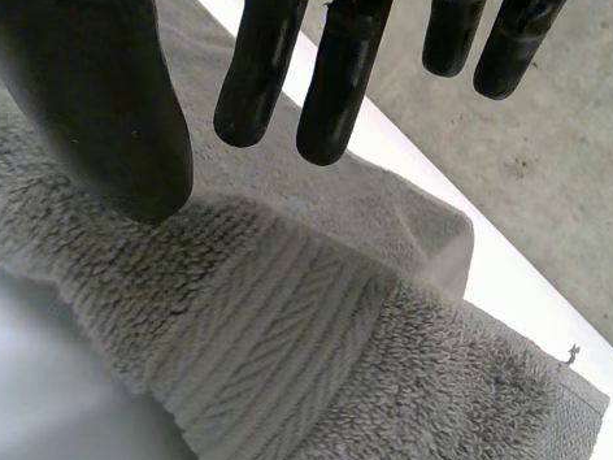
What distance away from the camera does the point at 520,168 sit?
2.036 feet

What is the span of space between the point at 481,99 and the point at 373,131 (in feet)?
0.457

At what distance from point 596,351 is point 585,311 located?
5.5 cm

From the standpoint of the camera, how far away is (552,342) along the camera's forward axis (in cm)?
52.0

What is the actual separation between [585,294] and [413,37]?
0.384 metres

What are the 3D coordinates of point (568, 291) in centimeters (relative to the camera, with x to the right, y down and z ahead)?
(30.6, 7.2, 60.6)

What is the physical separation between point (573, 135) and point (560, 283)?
173 mm

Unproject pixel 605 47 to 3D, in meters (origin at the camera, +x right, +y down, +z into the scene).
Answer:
(0.328, -0.200, 0.558)

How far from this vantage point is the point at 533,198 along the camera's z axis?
616 millimetres

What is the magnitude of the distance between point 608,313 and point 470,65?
0.334 meters

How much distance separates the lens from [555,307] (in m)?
0.578

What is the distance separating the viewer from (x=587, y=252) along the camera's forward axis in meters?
0.590

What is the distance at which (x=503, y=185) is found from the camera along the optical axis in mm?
633

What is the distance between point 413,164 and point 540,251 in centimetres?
18.3

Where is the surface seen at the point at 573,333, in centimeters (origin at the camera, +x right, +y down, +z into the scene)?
(28.5, 11.0, 55.6)

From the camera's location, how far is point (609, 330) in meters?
0.587

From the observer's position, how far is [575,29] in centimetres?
57.2

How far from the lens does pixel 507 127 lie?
0.624 meters
